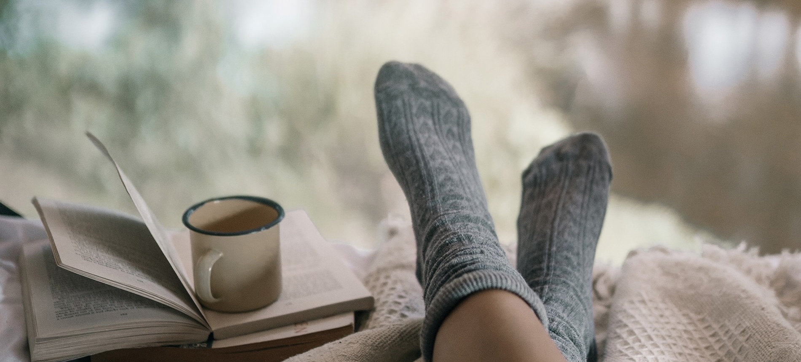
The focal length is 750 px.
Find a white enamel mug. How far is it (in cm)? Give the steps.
Pixel: (235, 251)
Edges: (232, 196), (240, 311)
Size in the image = √((240 − 232)² + (311 − 196)²) = 115 px
True size ≈ 9.0 cm
Depth = focal length × true size ÷ size in the image = 750 × 9.0 ÷ 115 = 58.7 cm
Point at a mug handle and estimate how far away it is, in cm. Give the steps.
Pixel: (206, 275)
Edges: (203, 302), (210, 249)
Size in the image = √((210 − 203)² + (302 − 249)²) = 53 px
True size ≈ 4.0 cm
Depth = focal length × true size ÷ size in the image = 750 × 4.0 ÷ 53 = 56.6 cm
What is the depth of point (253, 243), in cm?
57.5
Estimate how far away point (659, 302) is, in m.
0.647
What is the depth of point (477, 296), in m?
0.493
